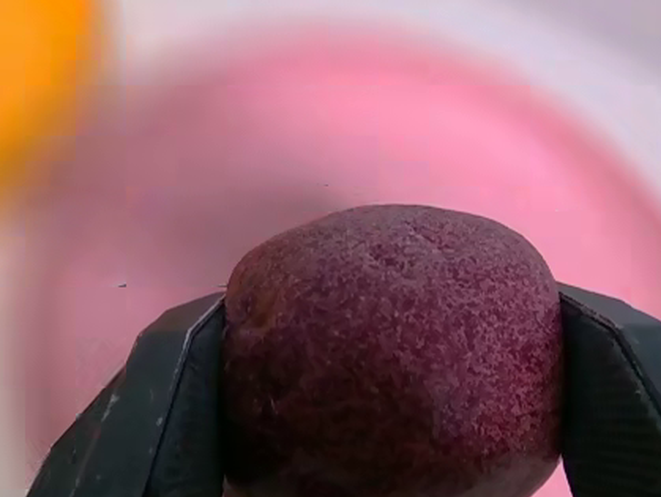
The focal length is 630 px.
Q1. Let me know the depth of the dark red-purple fruit located at (x=390, y=382). Use mm.
A1. 73

Q2. How far back from the lens is the surface at (x=128, y=458), in mm?
A2. 61

Q3. what is distance of the surface at (x=93, y=40) to the camera
Use mm.
A3. 193

